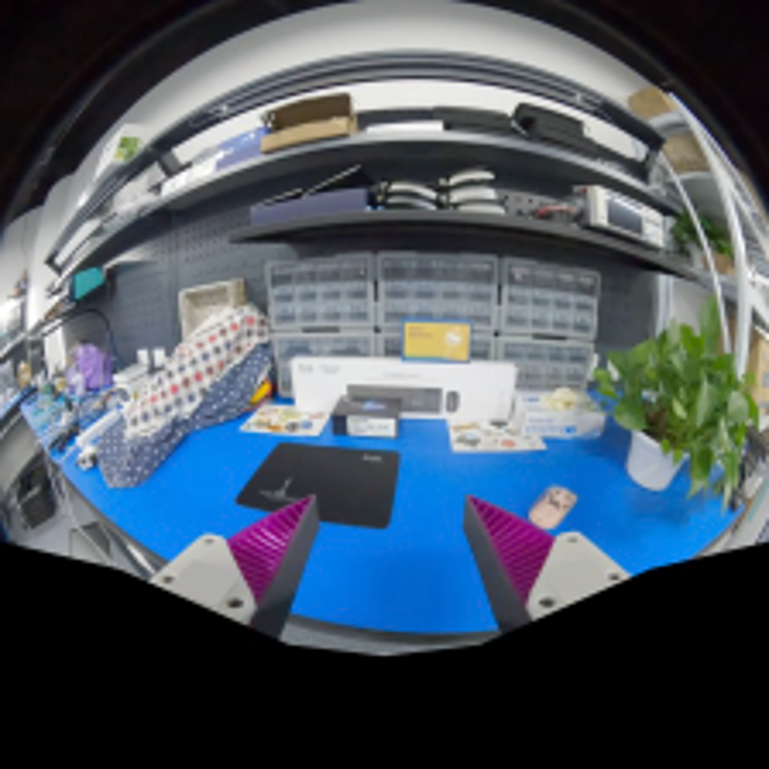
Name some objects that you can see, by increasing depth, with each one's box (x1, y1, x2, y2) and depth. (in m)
black mouse pad: [237, 443, 398, 529], 0.489 m
cardboard box: [515, 391, 604, 439], 0.589 m
clear plastic drawer cabinet: [501, 257, 601, 340], 0.632 m
small black box: [333, 395, 402, 439], 0.632 m
sticker sheet: [446, 419, 546, 453], 0.639 m
yellow box: [402, 319, 470, 360], 0.648 m
white keyboard box: [292, 357, 518, 419], 0.666 m
clear plastic drawer cabinet: [378, 251, 498, 333], 0.666 m
clear plastic drawer cabinet: [498, 336, 594, 391], 0.694 m
clear plastic drawer cabinet: [264, 254, 374, 330], 0.716 m
clear plastic drawer cabinet: [374, 333, 494, 360], 0.726 m
sticker sheet: [240, 402, 330, 436], 0.735 m
clear plastic drawer cabinet: [271, 333, 374, 398], 0.770 m

